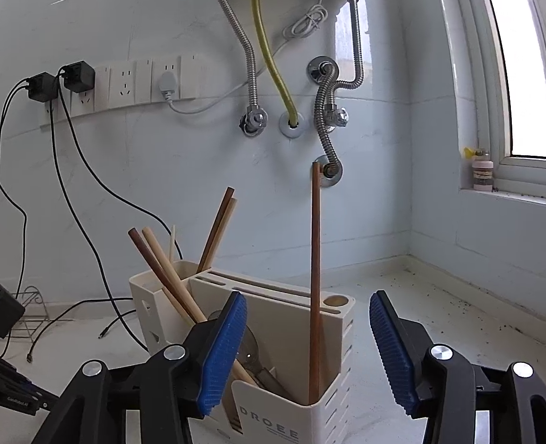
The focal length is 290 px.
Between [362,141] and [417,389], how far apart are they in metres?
0.570

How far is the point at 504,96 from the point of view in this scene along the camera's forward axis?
0.389 meters

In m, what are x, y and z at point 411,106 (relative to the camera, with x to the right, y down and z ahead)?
(0.307, -0.267, 0.570)

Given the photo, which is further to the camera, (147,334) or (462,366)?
(147,334)

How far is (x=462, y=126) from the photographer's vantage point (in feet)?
1.476

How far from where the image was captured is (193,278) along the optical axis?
0.264 meters

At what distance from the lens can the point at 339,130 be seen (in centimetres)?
55.3

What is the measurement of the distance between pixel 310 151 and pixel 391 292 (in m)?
0.325

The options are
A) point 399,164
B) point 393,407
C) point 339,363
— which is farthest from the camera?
point 399,164

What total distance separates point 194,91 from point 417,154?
48.3cm

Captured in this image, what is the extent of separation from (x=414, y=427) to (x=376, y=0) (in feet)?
2.623

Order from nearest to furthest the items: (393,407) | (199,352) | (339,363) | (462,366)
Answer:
(462,366) → (199,352) → (339,363) → (393,407)

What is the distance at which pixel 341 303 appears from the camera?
20.4 centimetres

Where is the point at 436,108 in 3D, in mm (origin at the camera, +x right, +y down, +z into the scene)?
(327, -237, 497)

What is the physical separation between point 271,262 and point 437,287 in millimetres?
354

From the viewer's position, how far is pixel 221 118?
503 millimetres

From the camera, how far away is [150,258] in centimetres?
19.7

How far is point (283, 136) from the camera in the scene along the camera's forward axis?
0.533 m

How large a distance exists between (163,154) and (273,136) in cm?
20.5

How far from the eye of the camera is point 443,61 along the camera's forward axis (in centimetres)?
44.3

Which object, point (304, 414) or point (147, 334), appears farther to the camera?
point (147, 334)

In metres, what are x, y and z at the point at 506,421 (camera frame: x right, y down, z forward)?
(0.056, 0.051, 0.042)

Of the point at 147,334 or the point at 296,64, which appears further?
the point at 296,64
